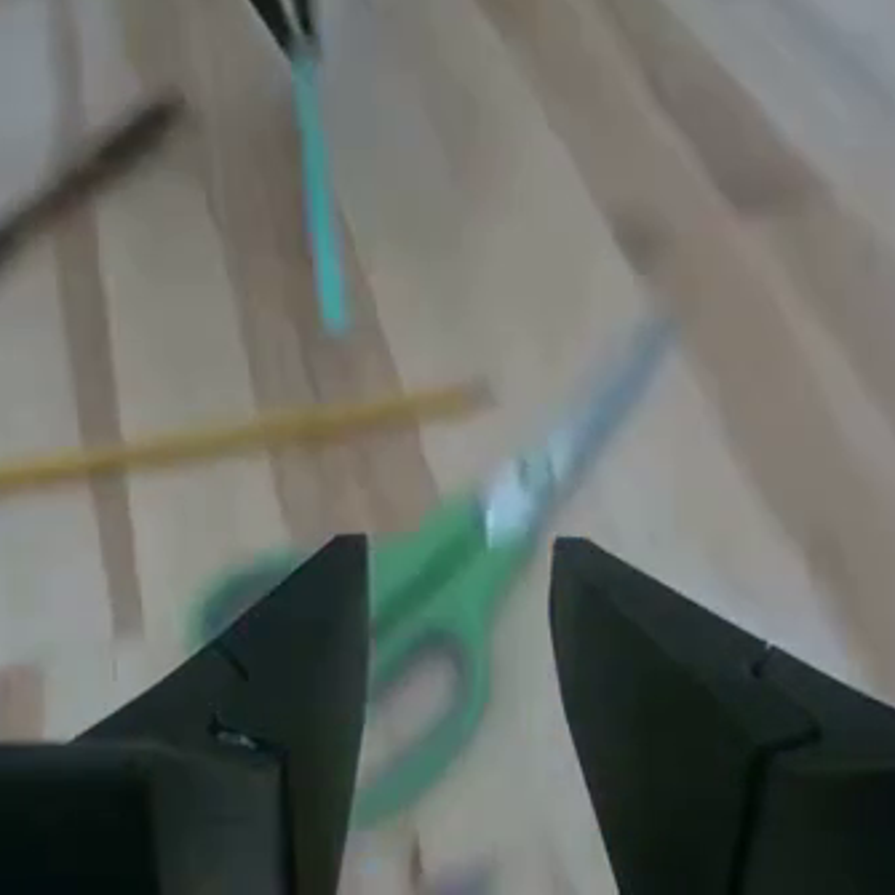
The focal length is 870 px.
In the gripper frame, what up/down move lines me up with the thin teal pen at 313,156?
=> up by 3.3 centimeters
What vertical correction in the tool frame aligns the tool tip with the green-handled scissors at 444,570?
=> down by 6.6 centimeters
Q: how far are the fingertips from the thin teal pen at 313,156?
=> 26.2 centimeters
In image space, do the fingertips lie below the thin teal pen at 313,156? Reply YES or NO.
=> YES
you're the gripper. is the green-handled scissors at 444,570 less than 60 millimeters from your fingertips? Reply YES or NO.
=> NO
